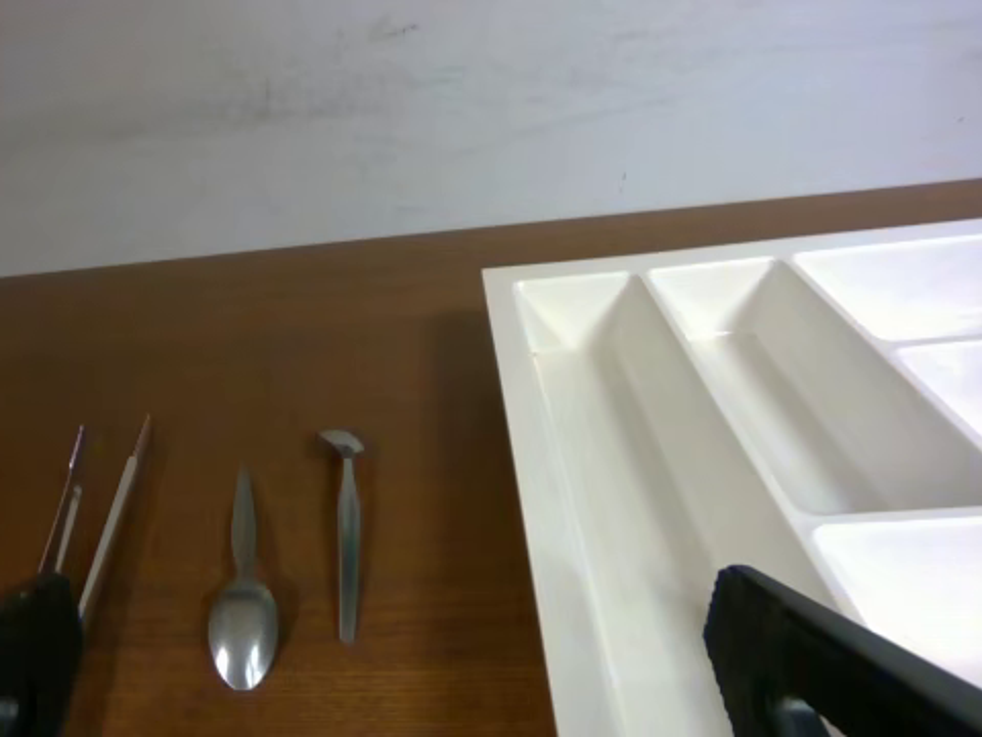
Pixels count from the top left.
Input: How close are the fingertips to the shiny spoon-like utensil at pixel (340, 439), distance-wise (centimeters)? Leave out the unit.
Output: 28.0
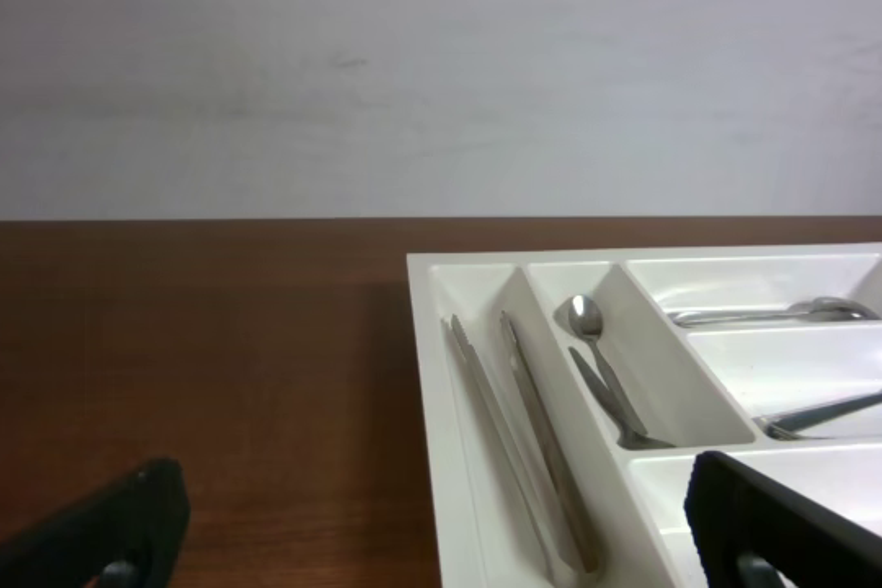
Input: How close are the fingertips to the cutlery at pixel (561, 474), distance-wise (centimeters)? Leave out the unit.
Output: 23.7
